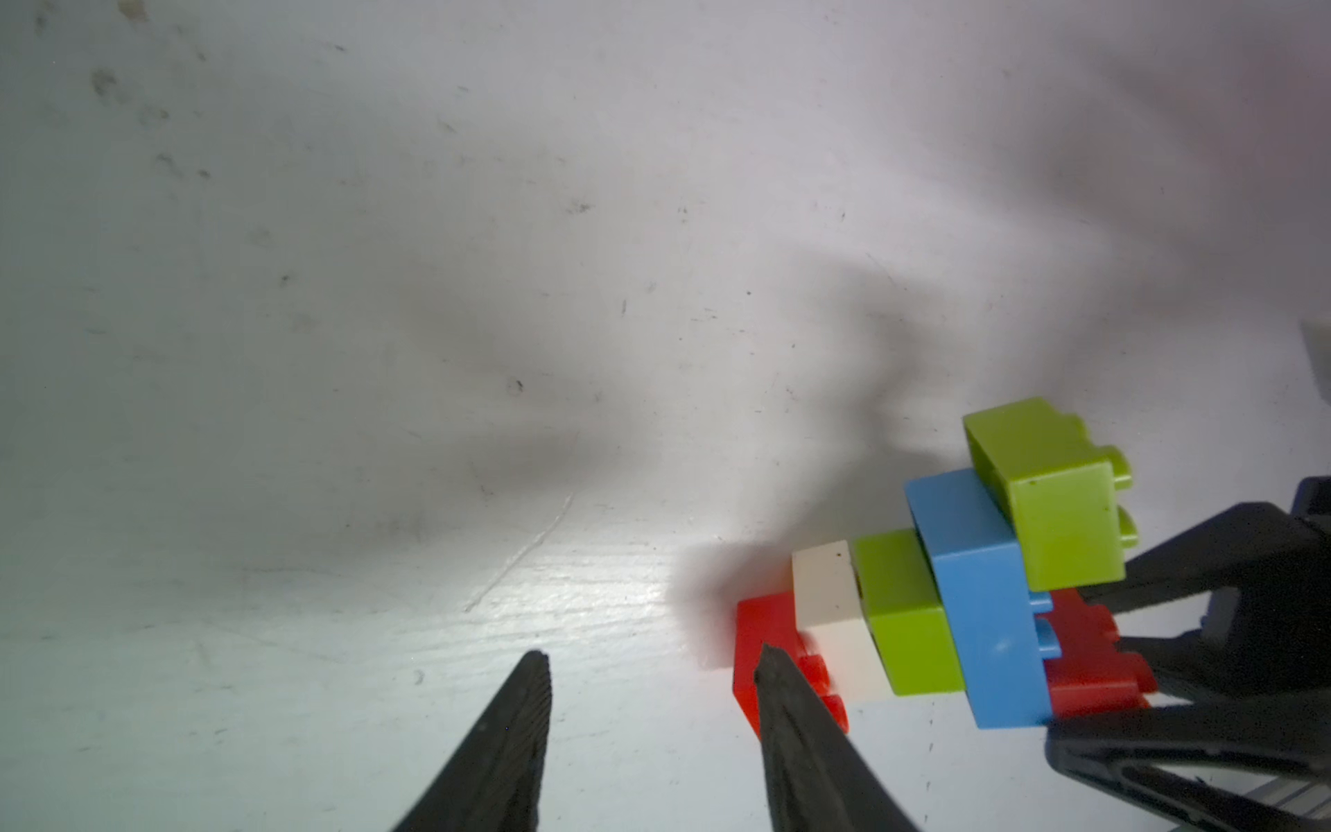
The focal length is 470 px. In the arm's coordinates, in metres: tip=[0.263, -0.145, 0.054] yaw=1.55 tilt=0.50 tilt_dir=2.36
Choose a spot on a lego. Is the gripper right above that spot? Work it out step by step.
Lego: pixel (1051, 478)
Going straight down, the gripper lands at: (605, 575)
Gap right in the picture: about 0.087 m
Gap up in the picture: about 0.035 m
Picture right, in the arm's axes = (cos(yaw), sin(yaw)) = (cos(1.55), sin(1.55)) = (0.021, 1.000)
Picture up, in the arm's axes = (-sin(yaw), cos(yaw)) = (-1.000, 0.021)
Move = gap right * picture right + gap up * picture up = 0.087 * (0.021, 1.000) + 0.035 * (-1.000, 0.021) = (-0.033, 0.088) m
Target = tip + move = (0.263, -0.145) + (-0.033, 0.088) = (0.230, -0.057) m
Distance to move = sqrt((-0.033)^2 + 0.088^2) = 0.094 m
Lined up (within 0.02 m)? 0.094 >= 0.02, so no
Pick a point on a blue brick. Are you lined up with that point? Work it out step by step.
Blue brick: pixel (968, 535)
Going straight down, the gripper lands at: (605, 575)
Gap right in the picture: about 0.080 m
Gap up in the picture: about 0.019 m
Picture right, in the arm's axes = (cos(yaw), sin(yaw)) = (cos(1.55), sin(1.55)) = (0.021, 1.000)
Picture up, in the arm's axes = (-sin(yaw), cos(yaw)) = (-1.000, 0.021)
Move = gap right * picture right + gap up * picture up = 0.080 * (0.021, 1.000) + 0.019 * (-1.000, 0.021) = (-0.017, 0.080) m
Target = tip + move = (0.263, -0.145) + (-0.017, 0.080) = (0.246, -0.065) m
Distance to move = sqrt((-0.017)^2 + 0.080^2) = 0.082 m
Lined up (within 0.02 m)? 0.082 >= 0.02, so no
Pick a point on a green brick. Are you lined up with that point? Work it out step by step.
Green brick: pixel (898, 593)
Going straight down, the gripper lands at: (605, 575)
Gap right in the picture: about 0.070 m
Gap up in the picture: about 0.000 m
Picture right, in the arm's axes = (cos(yaw), sin(yaw)) = (cos(1.55), sin(1.55)) = (0.021, 1.000)
Picture up, in the arm's axes = (-sin(yaw), cos(yaw)) = (-1.000, 0.021)
Move = gap right * picture right + gap up * picture up = 0.070 * (0.021, 1.000) + 0.000 * (-1.000, 0.021) = (0.001, 0.070) m
Target = tip + move = (0.263, -0.145) + (0.001, 0.070) = (0.264, -0.075) m
Distance to move = sqrt(0.001^2 + 0.070^2) = 0.070 m
Lined up (within 0.02 m)? 0.070 >= 0.02, so no
